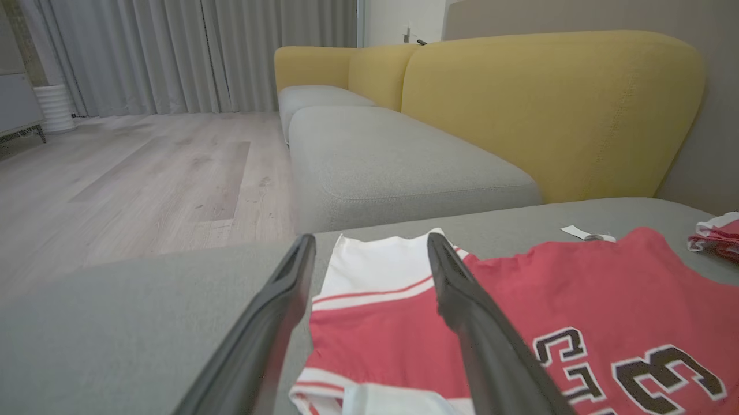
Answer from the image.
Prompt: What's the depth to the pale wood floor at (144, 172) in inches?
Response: 58.3

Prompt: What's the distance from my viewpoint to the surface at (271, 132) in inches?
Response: 91.1

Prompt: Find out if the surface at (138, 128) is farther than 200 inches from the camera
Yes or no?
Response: no

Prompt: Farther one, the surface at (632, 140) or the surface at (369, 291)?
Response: surface at (632, 140)

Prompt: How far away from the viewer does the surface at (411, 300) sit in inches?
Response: 9.7

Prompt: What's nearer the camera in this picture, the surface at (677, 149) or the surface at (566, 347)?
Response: surface at (566, 347)

